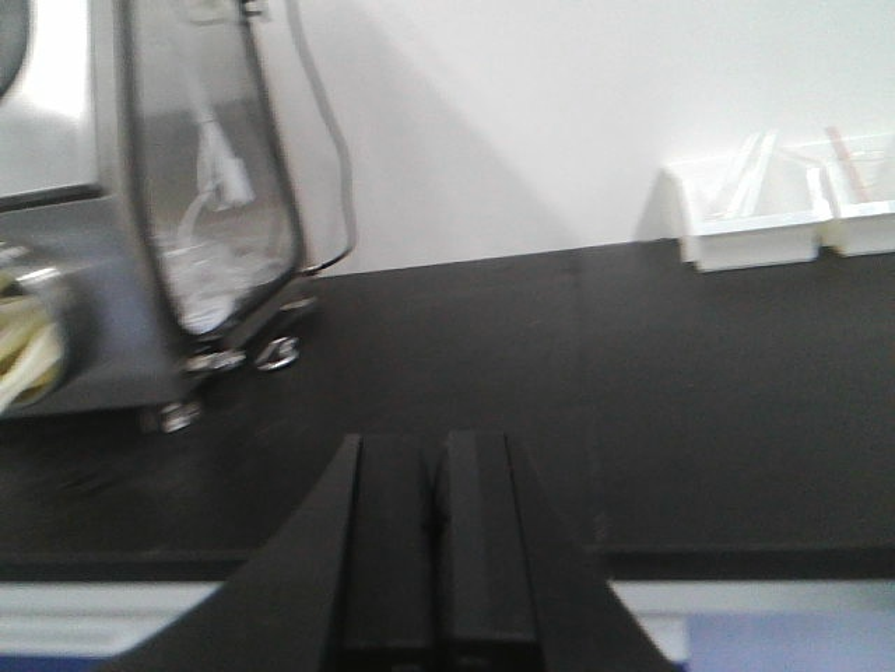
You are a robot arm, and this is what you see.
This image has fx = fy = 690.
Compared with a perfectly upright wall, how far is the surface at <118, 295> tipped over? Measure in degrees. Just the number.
0

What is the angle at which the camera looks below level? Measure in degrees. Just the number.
20

